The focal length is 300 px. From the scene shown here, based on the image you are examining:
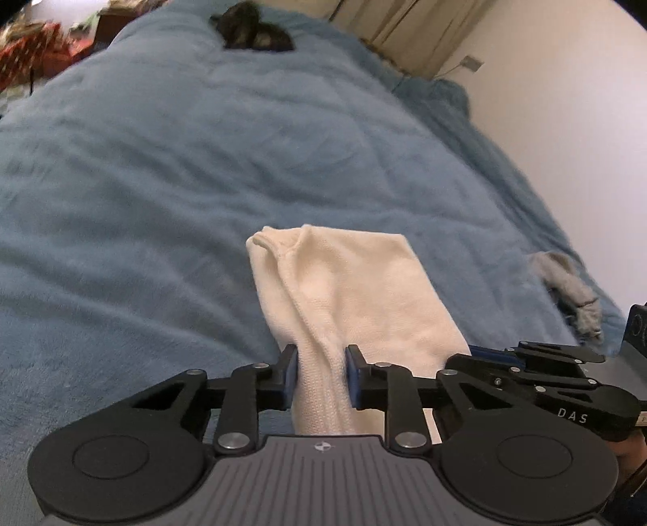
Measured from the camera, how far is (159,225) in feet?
0.671

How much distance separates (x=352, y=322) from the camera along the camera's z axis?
175 millimetres

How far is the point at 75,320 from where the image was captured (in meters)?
0.113

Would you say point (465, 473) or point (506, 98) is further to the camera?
point (506, 98)

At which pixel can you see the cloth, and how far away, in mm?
(356, 291), 188 mm

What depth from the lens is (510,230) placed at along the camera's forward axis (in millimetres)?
505

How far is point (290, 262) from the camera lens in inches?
6.54

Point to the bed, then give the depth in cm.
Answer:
(161, 183), 23.4 cm

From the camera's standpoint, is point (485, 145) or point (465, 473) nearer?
point (465, 473)

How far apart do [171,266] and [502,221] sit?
560 millimetres

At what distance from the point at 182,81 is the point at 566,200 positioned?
4.289ft

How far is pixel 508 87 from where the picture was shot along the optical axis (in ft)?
3.525

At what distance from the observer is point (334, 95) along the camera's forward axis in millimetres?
603

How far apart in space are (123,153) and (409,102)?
1426 mm

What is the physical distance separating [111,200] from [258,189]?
6.45 inches

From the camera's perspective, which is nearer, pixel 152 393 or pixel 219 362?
pixel 152 393

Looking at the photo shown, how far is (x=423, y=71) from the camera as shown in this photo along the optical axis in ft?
4.913

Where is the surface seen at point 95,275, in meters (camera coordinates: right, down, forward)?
(-0.134, -0.004, 0.139)

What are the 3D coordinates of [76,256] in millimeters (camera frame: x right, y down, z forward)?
(-150, -15, 137)
